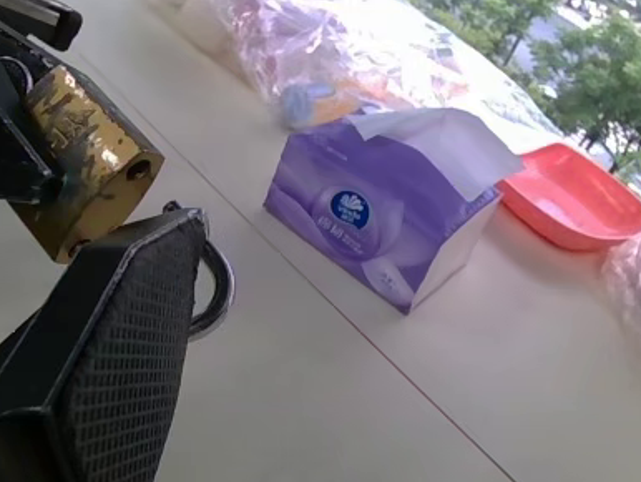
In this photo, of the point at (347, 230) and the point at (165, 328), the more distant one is the point at (347, 230).
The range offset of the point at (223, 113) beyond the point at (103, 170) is 0.384 meters.
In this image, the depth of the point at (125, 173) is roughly 0.113 meters.
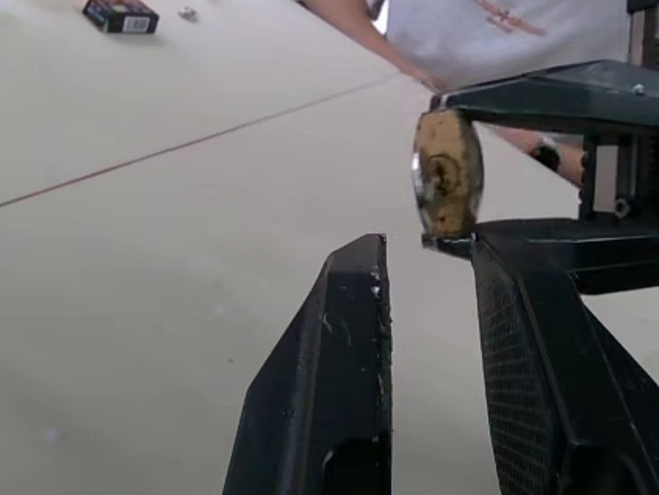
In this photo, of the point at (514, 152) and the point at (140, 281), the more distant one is the point at (514, 152).
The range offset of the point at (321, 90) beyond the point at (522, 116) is 0.378 meters.
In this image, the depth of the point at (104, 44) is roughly 0.400 meters.
